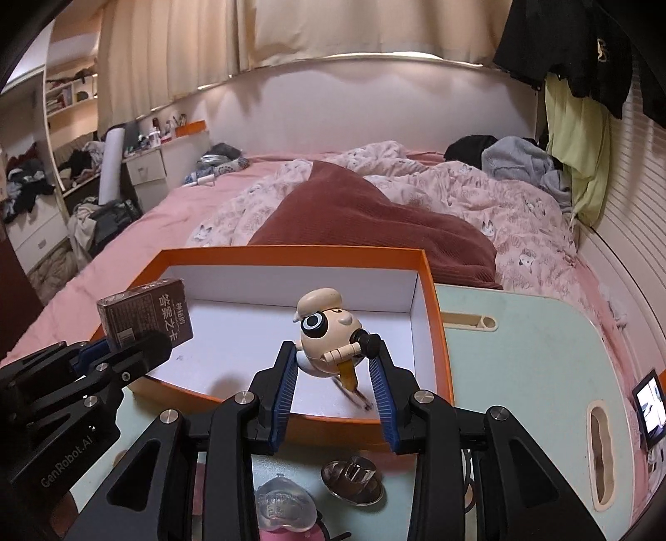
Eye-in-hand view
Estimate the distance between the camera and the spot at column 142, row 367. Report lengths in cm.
9.6 cm

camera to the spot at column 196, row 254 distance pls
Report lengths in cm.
21.4 cm

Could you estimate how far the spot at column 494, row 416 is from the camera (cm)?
6.1 cm

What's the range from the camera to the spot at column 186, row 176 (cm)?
120.4 cm

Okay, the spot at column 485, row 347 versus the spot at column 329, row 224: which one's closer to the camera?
The spot at column 485, row 347

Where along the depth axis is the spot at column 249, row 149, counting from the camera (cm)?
131.5 cm

